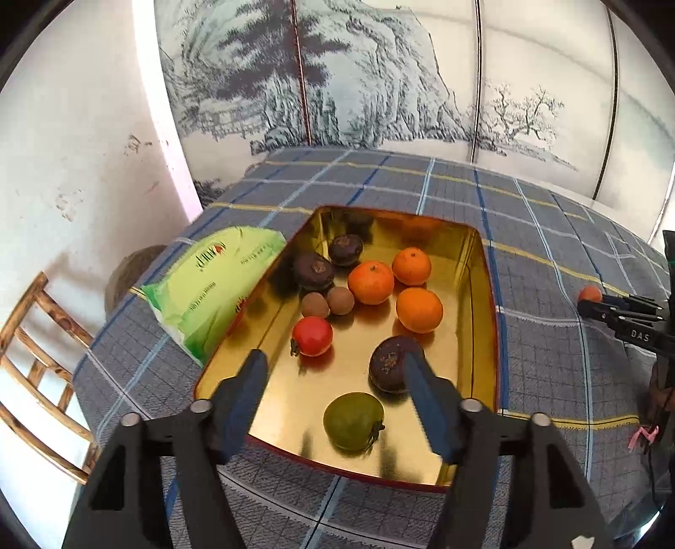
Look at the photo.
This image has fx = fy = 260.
- depth to point (x=195, y=169): 31.7 inches.
- distance from camera to point (x=392, y=71): 19.8 inches.
- depth at the toffee tin at (x=468, y=254): 9.9 inches.
- point (x=444, y=414) camera distance: 2.7 inches.
- estimated depth of point (x=379, y=133): 25.5 inches.
